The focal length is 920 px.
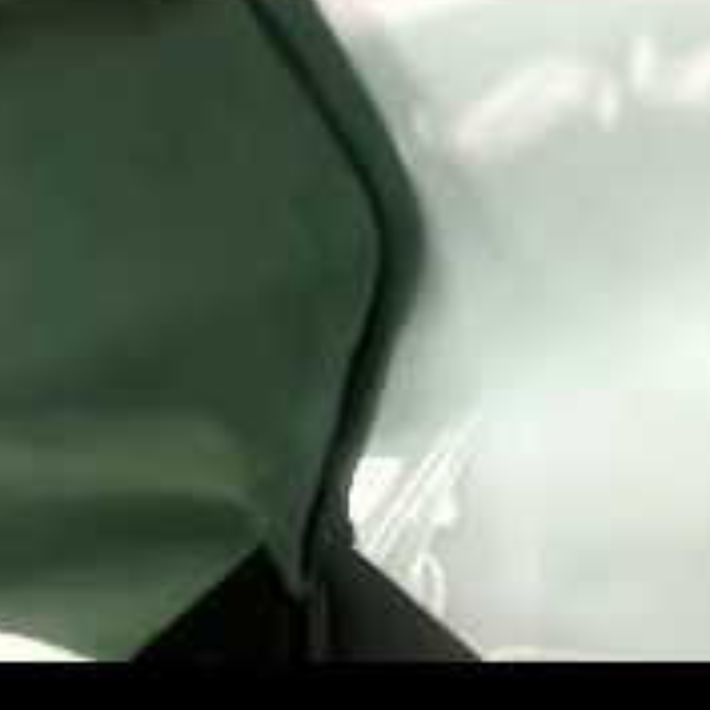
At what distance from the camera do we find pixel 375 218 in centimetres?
17.7

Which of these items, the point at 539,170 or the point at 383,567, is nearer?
the point at 539,170

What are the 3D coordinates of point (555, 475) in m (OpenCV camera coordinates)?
(0.041, 0.025, 0.190)

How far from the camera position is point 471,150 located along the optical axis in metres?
0.160

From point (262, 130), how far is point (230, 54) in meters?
0.015

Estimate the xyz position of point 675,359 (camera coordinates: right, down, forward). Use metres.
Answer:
(0.056, 0.001, 0.164)

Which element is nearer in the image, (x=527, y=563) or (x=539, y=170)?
(x=539, y=170)

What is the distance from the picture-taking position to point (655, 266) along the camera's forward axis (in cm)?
15.6

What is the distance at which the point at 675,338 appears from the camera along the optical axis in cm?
16.2

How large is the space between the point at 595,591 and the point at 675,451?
0.045 metres

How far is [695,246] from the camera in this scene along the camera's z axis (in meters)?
0.152

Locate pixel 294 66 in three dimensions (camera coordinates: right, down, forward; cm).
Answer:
(-1.1, -5.2, 16.6)

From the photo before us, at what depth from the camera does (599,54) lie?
0.463 feet

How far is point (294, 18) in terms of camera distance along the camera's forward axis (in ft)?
0.529

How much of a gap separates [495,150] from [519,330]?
3.6cm

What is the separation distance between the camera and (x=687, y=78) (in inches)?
5.42

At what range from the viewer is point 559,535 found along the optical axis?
7.82 inches

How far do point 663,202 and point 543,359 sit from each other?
39 mm

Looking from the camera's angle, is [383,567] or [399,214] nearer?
[399,214]

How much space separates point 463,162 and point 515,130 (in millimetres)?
11

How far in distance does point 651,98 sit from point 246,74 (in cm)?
7.2
